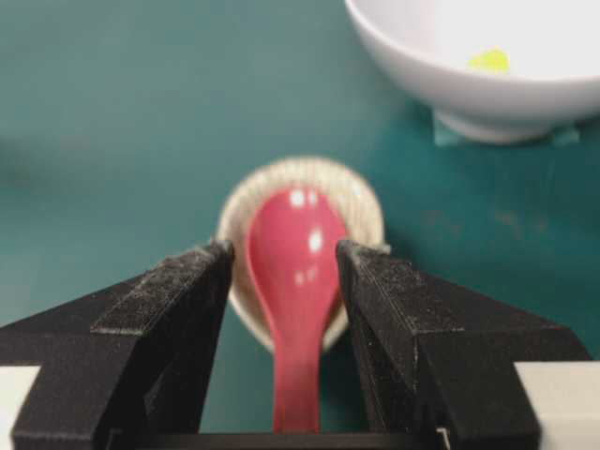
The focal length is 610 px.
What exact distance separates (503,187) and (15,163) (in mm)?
238

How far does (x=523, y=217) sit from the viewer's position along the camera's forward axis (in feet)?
0.847

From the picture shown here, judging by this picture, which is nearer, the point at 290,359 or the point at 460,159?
the point at 290,359

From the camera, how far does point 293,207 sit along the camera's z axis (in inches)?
9.43

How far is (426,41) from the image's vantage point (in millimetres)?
310

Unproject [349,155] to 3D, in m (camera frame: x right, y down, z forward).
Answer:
(0.025, -0.038, 0.292)

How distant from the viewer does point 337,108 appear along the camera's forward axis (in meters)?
0.316

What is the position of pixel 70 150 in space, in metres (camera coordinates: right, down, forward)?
(-0.115, -0.043, 0.311)

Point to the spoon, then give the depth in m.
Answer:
(292, 253), 0.224 m

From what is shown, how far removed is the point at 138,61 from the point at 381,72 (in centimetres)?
14.3

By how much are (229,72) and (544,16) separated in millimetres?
170

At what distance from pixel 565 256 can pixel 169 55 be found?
247 mm

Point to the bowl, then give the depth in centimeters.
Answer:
(487, 95), 22.2 centimeters

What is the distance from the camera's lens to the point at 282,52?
355 mm

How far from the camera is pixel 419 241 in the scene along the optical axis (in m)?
0.254

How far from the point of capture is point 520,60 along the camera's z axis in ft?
1.015

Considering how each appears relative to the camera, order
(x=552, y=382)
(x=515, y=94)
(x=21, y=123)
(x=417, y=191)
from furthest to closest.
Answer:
1. (x=21, y=123)
2. (x=417, y=191)
3. (x=515, y=94)
4. (x=552, y=382)

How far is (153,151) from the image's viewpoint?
305mm

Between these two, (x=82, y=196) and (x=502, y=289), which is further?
(x=82, y=196)
